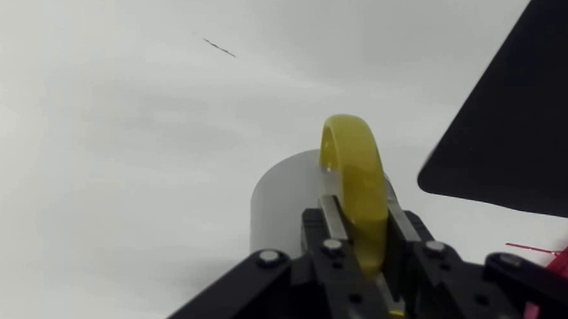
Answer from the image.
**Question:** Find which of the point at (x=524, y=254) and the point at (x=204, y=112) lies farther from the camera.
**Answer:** The point at (x=524, y=254).

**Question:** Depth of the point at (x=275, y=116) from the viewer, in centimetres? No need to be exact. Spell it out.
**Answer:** Thirty centimetres.

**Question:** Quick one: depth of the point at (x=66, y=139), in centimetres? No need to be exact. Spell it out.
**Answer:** Thirty centimetres.

